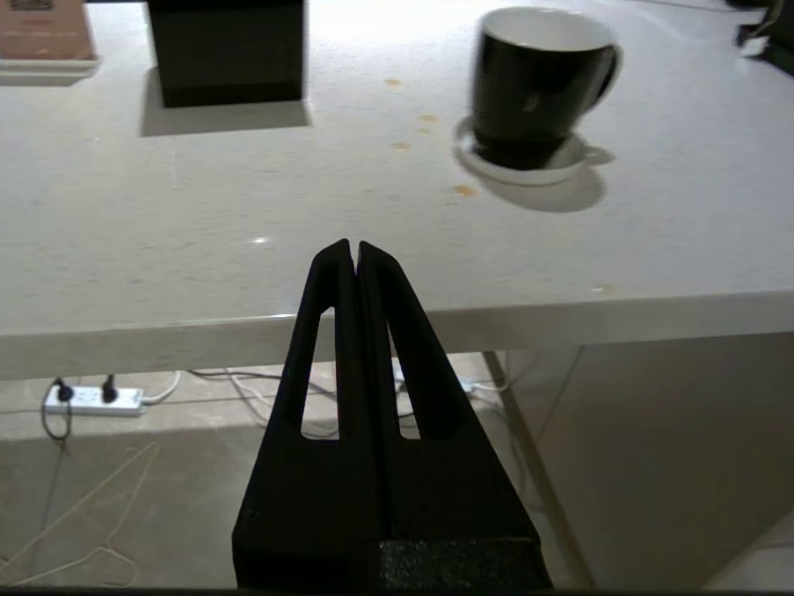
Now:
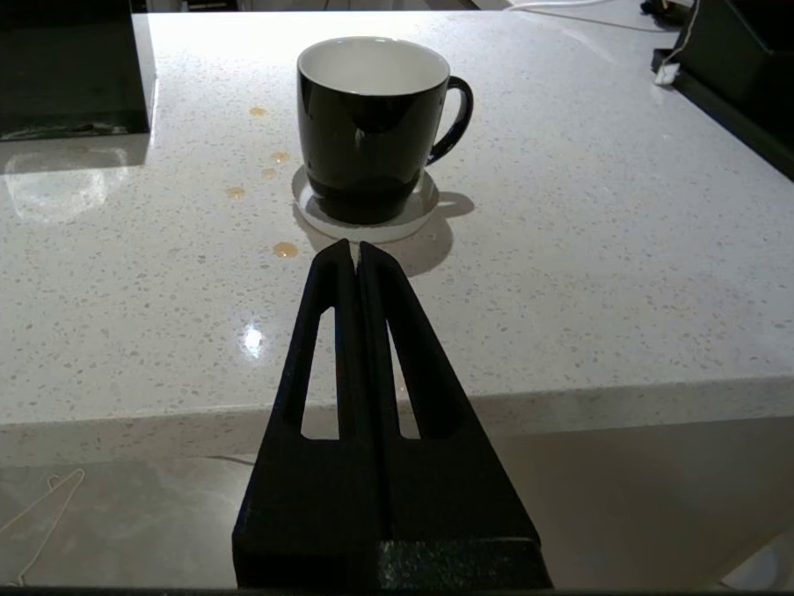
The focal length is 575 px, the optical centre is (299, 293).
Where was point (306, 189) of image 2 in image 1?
[465, 143]
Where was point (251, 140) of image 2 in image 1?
[397, 105]
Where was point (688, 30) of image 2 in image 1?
[779, 4]
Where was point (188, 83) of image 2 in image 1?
[320, 59]
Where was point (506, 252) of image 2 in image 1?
[652, 191]
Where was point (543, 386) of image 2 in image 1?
[718, 290]
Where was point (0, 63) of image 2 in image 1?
[189, 36]
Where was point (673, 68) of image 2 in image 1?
[762, 40]
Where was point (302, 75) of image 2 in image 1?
[487, 36]
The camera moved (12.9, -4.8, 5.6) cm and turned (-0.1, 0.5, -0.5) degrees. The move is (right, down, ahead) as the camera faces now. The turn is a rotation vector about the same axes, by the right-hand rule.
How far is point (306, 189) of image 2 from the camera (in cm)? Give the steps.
Same point in image 1: (465, 143)
Lens distortion: small
Corrected for the turn = (465, 143) rotated by (0.1, -0.5, 0.5) degrees = (461, 144)
Parallax in x = 461 - 306 = 155 px
Pixels from centre = 461 - 299 = 162 px
Depth = (focal length * move right - pixels from centre * move ahead) / parallax = (575 * 12.9 - 162 * 5.6) / 155 = (7417.5 - 907.2) / 155 = 6510.3 / 155 = 42.0 cm
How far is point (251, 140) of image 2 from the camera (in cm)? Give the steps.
Same point in image 1: (397, 105)
Lens distortion: small
Corrected for the turn = (397, 105) rotated by (0.1, -0.5, 0.5) degrees = (394, 105)
Parallax in x = 394 - 251 = 143 px
Pixels from centre = 394 - 299 = 95 px
Depth = (focal length * move right - pixels from centre * move ahead) / parallax = (575 * 12.9 - 95 * 5.6) / 143 = (7417.5 - 532) / 143 = 6885.5 / 143 = 48.2 cm
